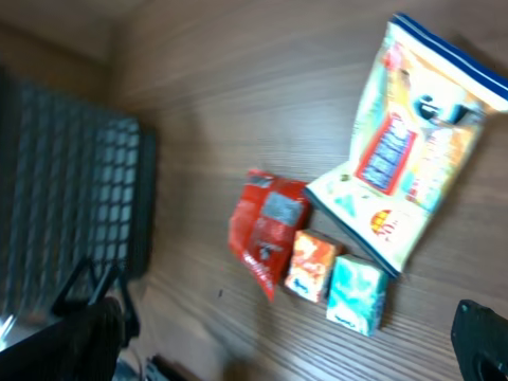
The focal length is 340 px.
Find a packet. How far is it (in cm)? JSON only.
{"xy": [431, 95], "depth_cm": 30.6}
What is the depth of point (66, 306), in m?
0.44
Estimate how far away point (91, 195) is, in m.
0.60
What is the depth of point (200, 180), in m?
0.59
